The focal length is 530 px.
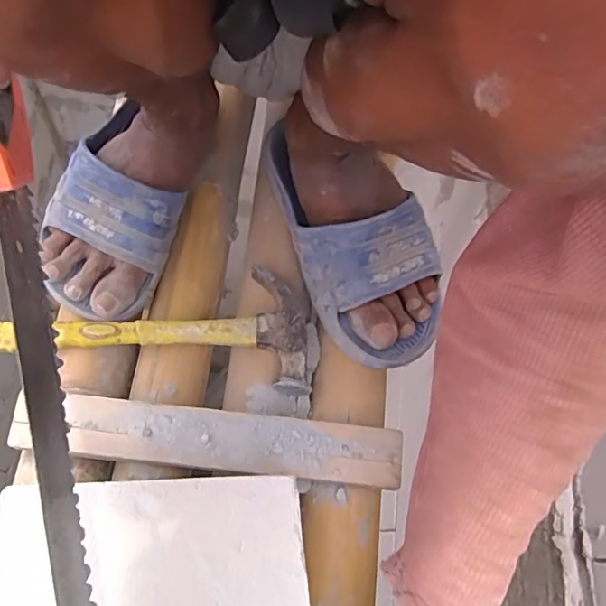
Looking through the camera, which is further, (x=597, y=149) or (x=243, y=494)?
(x=243, y=494)

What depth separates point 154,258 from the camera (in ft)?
1.496

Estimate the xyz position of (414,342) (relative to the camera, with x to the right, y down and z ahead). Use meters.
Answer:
(0.093, 0.036, 0.465)

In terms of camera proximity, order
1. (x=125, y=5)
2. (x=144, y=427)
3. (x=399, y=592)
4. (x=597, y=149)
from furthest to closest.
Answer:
(x=144, y=427) → (x=399, y=592) → (x=125, y=5) → (x=597, y=149)

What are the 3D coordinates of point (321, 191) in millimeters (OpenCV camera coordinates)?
(12, -90, 453)

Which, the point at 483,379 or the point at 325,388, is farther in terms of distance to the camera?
the point at 325,388

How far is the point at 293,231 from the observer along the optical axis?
1.578 ft

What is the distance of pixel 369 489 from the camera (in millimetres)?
421

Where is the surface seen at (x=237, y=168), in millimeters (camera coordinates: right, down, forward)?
(-71, -139, 564)

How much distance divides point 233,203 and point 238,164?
5.2 cm

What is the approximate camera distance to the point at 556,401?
0.280 metres

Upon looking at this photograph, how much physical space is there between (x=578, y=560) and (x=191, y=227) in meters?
0.496

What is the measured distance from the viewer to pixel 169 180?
44.9cm

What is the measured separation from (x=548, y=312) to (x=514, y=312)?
0.053 feet

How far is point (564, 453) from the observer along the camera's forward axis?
28.3cm

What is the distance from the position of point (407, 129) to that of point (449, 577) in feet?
0.792

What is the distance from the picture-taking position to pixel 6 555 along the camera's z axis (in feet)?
1.001

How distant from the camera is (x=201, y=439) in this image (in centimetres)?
39.7

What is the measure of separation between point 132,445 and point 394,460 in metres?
0.204

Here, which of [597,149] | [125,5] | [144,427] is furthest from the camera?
[144,427]

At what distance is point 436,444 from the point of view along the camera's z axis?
336mm

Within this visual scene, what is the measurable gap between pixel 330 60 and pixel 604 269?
0.146m

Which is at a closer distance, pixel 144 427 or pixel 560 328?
pixel 560 328
